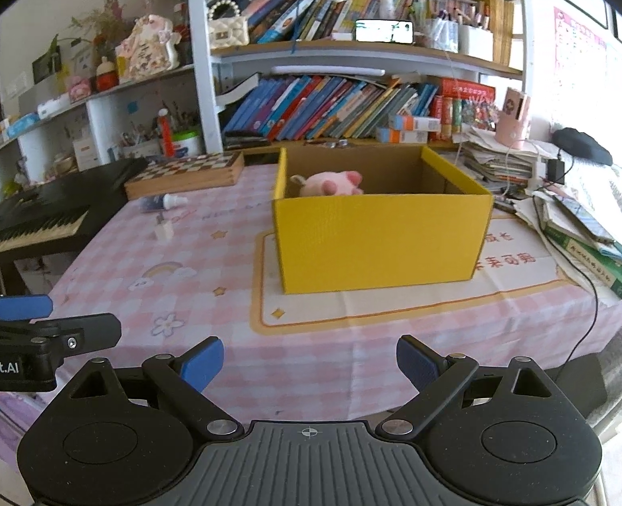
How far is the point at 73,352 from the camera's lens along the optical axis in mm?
102

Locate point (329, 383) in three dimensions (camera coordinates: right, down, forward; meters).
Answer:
(0.021, 0.144, 0.310)

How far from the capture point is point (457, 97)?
755mm

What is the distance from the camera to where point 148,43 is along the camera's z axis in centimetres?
53.2

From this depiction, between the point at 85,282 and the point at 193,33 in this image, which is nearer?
the point at 85,282

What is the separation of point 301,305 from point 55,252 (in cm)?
61.4

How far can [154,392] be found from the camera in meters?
0.070

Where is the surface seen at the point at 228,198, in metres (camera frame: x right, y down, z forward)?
(-0.165, -0.111, 0.581)

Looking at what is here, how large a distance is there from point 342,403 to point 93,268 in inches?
17.10

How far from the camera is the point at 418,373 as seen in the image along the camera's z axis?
99 millimetres

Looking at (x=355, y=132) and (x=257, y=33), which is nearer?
(x=257, y=33)

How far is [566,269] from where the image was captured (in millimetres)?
341

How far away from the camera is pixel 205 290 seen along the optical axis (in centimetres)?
34.6

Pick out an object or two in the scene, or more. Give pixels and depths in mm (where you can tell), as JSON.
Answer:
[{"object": "yellow cardboard box", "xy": [382, 242], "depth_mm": 301}, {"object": "white charger plug", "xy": [163, 230], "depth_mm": 447}, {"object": "black cable", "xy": [596, 303]}, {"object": "small spray bottle", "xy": [163, 201], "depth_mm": 538}, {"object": "pink plush pig", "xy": [330, 183], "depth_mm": 354}]

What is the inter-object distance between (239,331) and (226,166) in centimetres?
43.5

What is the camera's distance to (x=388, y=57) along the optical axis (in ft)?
2.343

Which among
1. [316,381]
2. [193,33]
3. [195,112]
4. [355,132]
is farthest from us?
[195,112]

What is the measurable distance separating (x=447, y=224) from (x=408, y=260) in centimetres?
5.8
